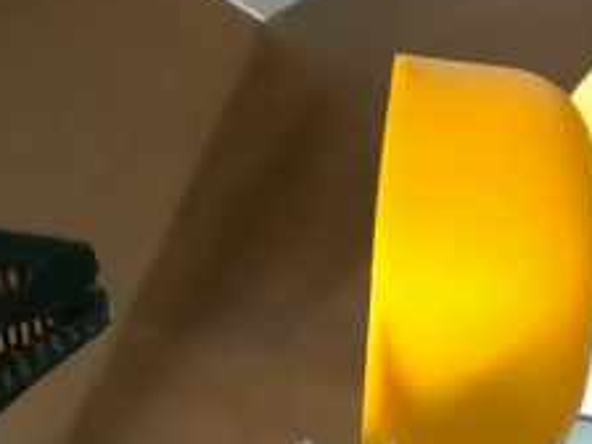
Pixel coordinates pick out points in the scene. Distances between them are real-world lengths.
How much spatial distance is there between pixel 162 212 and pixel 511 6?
1.805 ft

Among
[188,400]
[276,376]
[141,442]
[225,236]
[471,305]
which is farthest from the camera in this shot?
[225,236]

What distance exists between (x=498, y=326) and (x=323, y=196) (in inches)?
23.20

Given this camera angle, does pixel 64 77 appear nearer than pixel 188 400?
No

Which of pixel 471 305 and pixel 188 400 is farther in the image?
pixel 188 400

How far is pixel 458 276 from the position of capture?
11.1cm

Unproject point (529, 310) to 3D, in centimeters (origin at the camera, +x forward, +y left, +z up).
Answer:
(11.0, -3.1, -1.2)

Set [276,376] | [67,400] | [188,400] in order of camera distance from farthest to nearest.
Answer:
[67,400] > [188,400] > [276,376]

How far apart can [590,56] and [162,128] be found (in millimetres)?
640

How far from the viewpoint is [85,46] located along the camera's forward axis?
3.282 feet

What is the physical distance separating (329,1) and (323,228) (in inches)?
13.77

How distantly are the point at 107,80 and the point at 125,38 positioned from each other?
0.057m

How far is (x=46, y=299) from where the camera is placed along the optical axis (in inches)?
11.70

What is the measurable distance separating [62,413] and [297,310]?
16.85 inches

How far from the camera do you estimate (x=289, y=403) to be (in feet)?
1.937

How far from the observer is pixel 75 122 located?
0.989m

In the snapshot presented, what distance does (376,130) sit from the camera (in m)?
0.675

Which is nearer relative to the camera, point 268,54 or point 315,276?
point 315,276

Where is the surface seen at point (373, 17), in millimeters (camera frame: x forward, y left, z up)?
(795, -75, 192)

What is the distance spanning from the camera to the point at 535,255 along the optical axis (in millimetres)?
111

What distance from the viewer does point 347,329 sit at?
1.868ft

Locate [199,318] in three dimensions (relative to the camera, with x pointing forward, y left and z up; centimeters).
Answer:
(80.4, 8.5, -8.7)

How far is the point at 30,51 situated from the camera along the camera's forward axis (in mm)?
976
